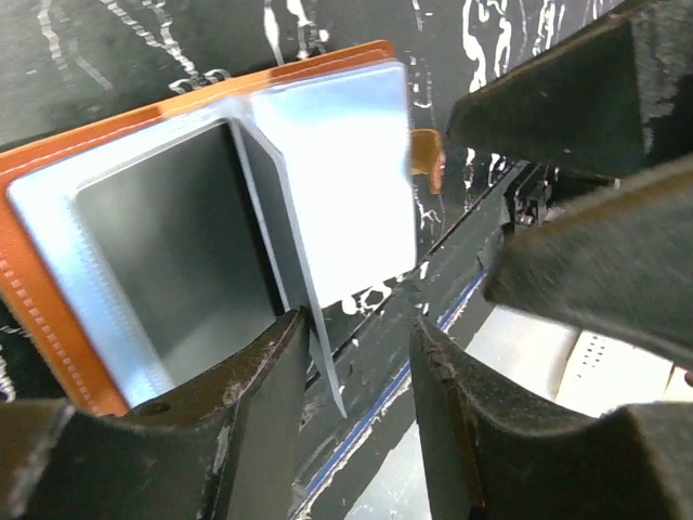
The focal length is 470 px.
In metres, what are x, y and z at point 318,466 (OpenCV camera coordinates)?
(-0.015, 0.118, 0.265)

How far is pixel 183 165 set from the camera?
141mm

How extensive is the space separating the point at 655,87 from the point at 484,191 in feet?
0.704

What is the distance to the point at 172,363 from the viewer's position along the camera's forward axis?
15.4cm

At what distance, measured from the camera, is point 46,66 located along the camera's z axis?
0.118 m

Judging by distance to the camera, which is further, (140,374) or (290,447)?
(140,374)

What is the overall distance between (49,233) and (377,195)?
0.118 m

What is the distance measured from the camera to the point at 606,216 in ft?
0.228

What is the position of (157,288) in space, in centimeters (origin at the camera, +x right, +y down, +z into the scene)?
(-5.7, 0.9, 14.4)

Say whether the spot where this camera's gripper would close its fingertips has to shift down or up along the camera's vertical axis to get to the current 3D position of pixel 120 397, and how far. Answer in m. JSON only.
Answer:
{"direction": "down", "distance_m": 0.024}

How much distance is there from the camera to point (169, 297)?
0.148 metres

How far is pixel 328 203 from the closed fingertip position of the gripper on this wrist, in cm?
5.5

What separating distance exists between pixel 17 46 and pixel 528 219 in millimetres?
396

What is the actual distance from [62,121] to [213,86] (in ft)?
0.155

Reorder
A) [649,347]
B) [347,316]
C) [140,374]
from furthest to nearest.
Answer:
1. [347,316]
2. [140,374]
3. [649,347]

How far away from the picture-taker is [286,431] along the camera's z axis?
115 millimetres

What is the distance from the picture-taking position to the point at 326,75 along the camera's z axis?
0.564 feet

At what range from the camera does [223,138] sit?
0.150 metres

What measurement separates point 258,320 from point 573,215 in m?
0.133

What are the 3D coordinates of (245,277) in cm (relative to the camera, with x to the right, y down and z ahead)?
(-3.6, 0.7, 17.1)

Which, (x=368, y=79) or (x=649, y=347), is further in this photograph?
(x=368, y=79)

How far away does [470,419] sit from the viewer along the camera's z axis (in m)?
0.069

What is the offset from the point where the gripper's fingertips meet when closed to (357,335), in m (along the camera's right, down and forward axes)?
(0.004, 0.023, 0.114)

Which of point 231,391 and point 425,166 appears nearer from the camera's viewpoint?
point 231,391

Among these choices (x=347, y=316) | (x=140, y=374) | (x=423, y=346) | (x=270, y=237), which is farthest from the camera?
(x=347, y=316)

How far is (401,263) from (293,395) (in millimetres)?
103

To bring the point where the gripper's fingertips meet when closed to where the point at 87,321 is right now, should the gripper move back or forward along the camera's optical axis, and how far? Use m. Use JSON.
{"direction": "back", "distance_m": 0.019}
